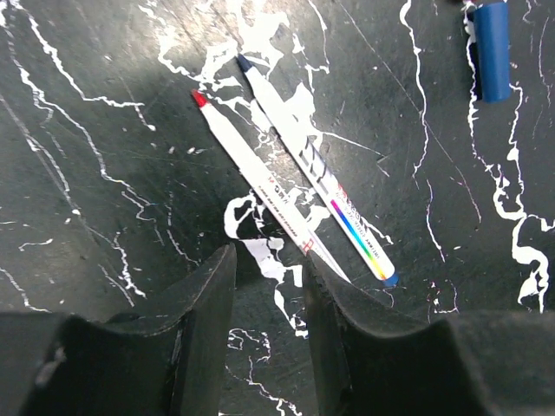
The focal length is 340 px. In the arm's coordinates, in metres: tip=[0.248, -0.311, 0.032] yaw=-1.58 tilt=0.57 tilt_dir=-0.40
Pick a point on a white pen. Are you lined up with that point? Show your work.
White pen: at (266, 186)
Going straight down, the gripper lands at: (260, 239)
Error right in the picture ≈ 0.002 m
Error up in the picture ≈ 0.028 m
Picture right, in the arm's axes = (cos(yaw), sin(yaw)) = (cos(-1.58), sin(-1.58)) = (-0.009, -1.000)
Picture up, in the arm's axes = (-sin(yaw), cos(yaw)) = (1.000, -0.009)
Move = error right × picture right + error up × picture up = 0.002 × (-0.009, -1.000) + 0.028 × (1.000, -0.009) = (0.028, -0.002) m
Goal = tip + move = (0.248, -0.311) + (0.028, -0.002) = (0.276, -0.313) m
Length of the move = √(0.028² + (-0.002)²) = 0.028 m
Lined up (within 0.02 m)? 0.028 ≥ 0.02, so no
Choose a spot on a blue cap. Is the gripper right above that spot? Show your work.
Blue cap: at (490, 16)
Going straight down, the gripper lands at: (260, 239)
Error right in the picture ≈ 0.097 m
Error up in the picture ≈ 0.097 m
Picture right, in the arm's axes = (cos(yaw), sin(yaw)) = (cos(-1.58), sin(-1.58)) = (-0.009, -1.000)
Picture up, in the arm's axes = (-sin(yaw), cos(yaw)) = (1.000, -0.009)
Move = error right × picture right + error up × picture up = 0.097 × (-0.009, -1.000) + 0.097 × (1.000, -0.009) = (0.096, -0.098) m
Goal = tip + move = (0.248, -0.311) + (0.096, -0.098) = (0.344, -0.409) m
Length of the move = √(0.096² + (-0.098)²) = 0.137 m
Lined up (within 0.02 m)? 0.137 ≥ 0.02, so no
